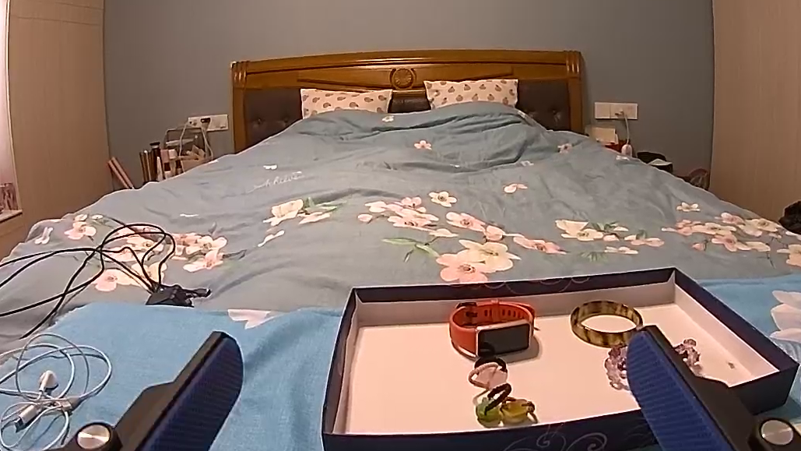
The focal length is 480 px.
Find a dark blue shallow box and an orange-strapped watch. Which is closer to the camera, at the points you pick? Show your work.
Dark blue shallow box: at (399, 410), depth: about 27.9 cm
Orange-strapped watch: at (490, 333), depth: about 33.3 cm
Depths: 27.9 < 33.3
Closer to the camera: dark blue shallow box
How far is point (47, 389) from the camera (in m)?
0.247
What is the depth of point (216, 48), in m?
2.327
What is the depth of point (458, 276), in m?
0.621
